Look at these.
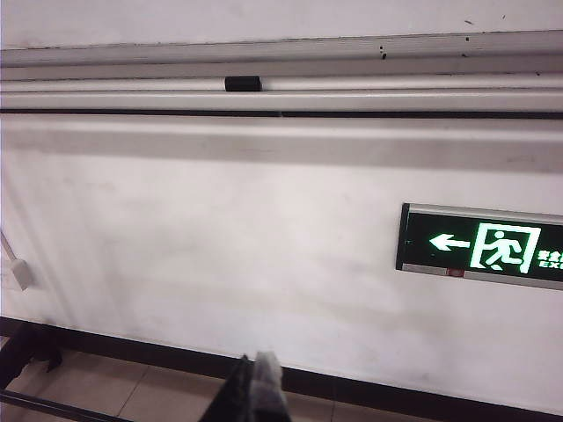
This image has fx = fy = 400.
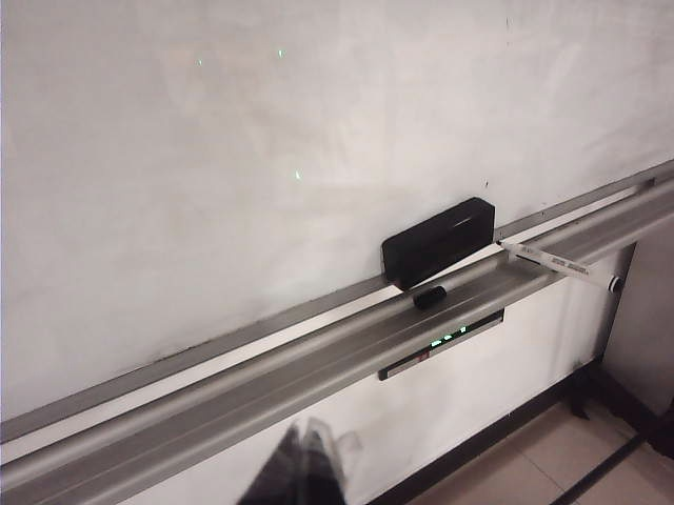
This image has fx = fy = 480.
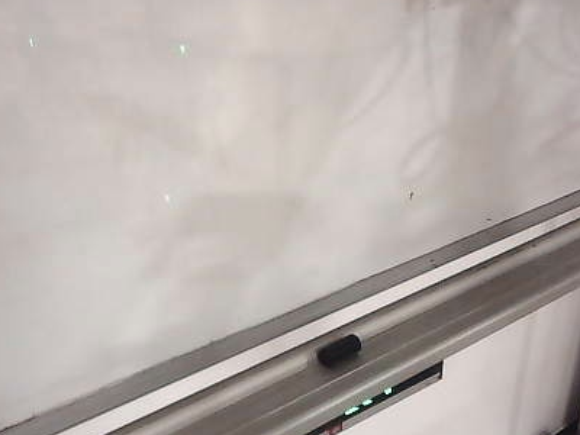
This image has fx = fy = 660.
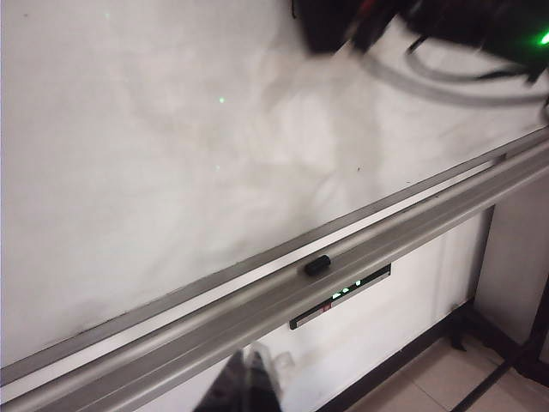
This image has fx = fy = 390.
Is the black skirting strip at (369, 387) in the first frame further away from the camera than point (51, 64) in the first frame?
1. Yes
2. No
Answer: 1
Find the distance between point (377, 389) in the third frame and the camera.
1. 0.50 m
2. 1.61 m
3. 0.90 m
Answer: 1
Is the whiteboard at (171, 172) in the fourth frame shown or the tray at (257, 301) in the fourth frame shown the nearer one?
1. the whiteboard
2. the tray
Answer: 1
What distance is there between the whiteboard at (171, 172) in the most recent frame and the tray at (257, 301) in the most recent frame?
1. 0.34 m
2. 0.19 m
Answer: 2
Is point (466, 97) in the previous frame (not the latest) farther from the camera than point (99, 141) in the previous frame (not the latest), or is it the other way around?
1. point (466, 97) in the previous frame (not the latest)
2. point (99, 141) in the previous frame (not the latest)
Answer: 1
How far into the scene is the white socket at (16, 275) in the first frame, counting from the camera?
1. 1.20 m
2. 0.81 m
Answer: 1
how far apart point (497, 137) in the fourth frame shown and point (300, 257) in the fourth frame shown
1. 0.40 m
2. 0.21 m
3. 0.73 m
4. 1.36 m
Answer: 1
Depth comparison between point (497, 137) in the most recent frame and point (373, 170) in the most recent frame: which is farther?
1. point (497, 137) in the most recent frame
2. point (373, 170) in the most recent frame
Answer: 1
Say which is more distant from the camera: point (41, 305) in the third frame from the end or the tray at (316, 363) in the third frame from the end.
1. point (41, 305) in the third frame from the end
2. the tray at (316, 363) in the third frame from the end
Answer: 2
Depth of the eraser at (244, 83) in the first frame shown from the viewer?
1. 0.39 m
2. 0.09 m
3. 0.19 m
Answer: 1
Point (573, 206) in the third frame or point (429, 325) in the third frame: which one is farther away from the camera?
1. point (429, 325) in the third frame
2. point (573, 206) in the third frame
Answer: 2
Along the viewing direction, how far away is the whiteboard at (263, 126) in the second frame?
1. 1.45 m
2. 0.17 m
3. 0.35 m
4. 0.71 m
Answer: 3
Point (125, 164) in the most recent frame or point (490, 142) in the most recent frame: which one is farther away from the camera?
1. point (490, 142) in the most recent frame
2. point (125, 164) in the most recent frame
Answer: 1
